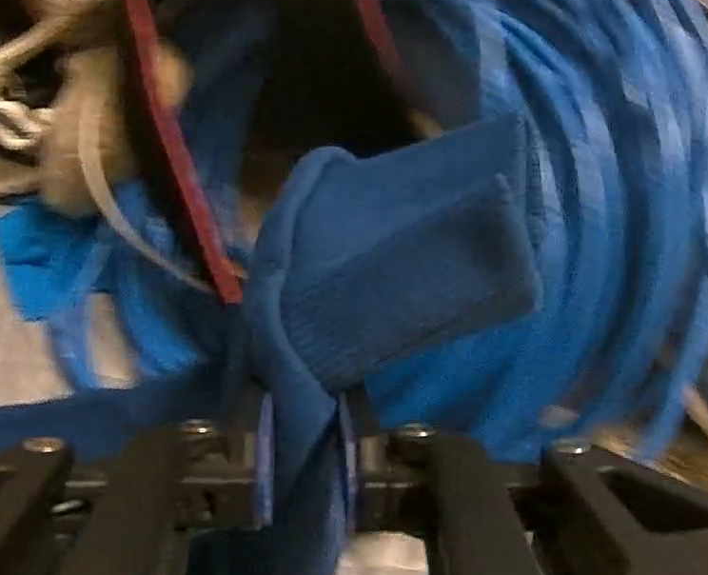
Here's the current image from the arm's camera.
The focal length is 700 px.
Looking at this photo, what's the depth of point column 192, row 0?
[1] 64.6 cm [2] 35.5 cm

2

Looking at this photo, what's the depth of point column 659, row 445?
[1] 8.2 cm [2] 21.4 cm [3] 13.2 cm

2

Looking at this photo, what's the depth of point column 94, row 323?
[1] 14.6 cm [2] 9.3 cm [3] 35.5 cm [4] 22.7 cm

3

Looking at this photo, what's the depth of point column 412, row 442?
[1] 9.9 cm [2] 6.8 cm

1

